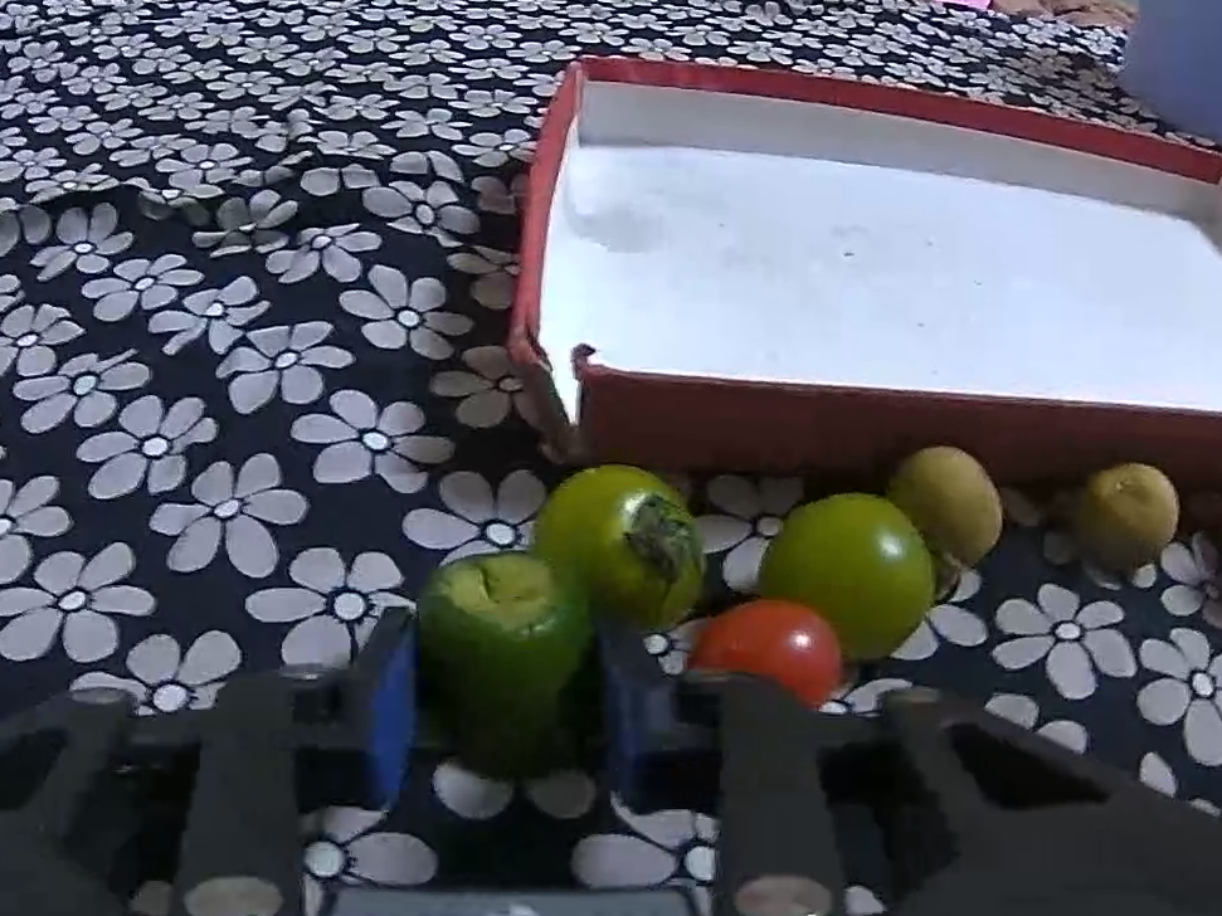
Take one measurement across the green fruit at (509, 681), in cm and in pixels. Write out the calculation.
Physical size ≈ 3.7 cm
Edge pixels: (496, 552), (520, 775)
Size in pixels = √((520 − 496)² + (775 − 552)²) = 224 px
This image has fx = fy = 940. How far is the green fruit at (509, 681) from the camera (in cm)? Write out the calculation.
Distance = focal length × physical size ÷ size in pixels = 940 × 3.7 ÷ 224 = 15.5 cm
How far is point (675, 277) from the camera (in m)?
0.280
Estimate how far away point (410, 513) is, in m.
0.202
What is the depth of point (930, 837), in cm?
6.8
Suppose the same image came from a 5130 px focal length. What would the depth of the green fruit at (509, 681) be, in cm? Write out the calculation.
Distance = focal length × physical size ÷ size in pixels = 5130 × 3.7 ÷ 224 = 84.7 cm
